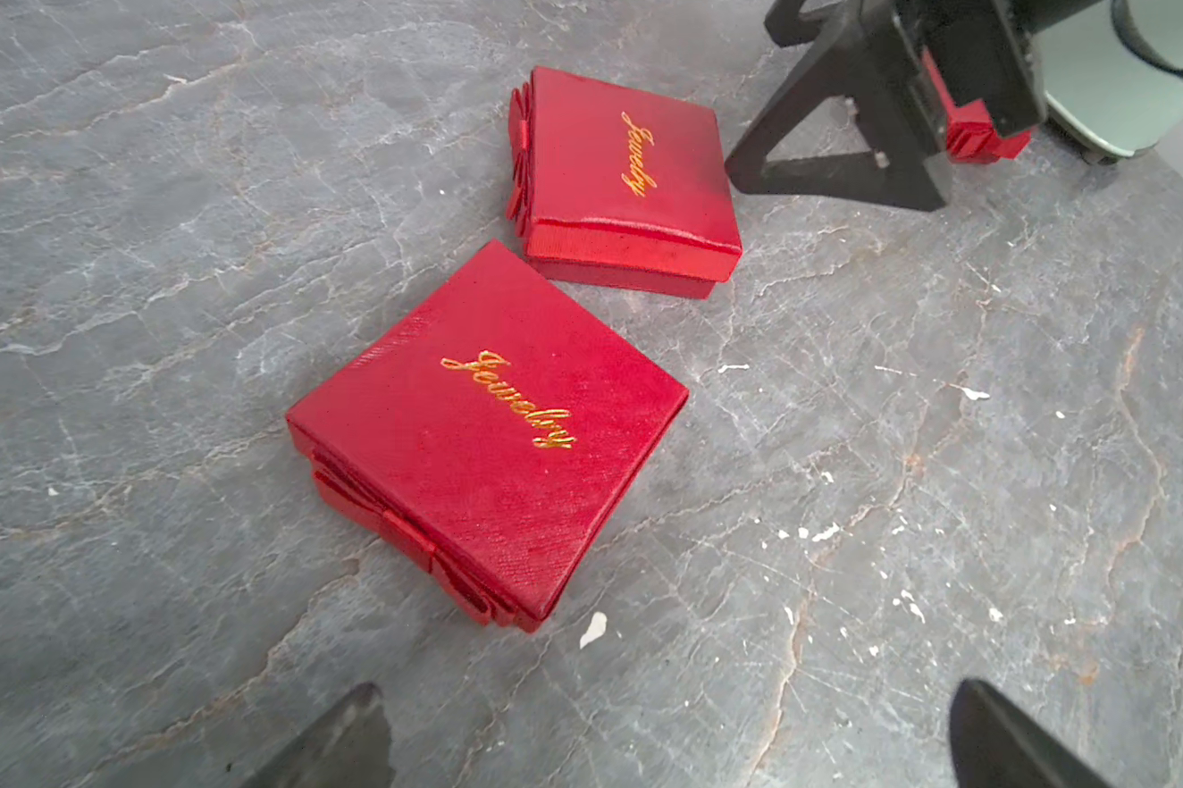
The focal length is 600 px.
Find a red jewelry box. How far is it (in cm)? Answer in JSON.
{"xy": [480, 438], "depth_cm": 17.1}
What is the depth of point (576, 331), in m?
0.200
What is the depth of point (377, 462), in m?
0.159
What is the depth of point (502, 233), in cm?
25.5
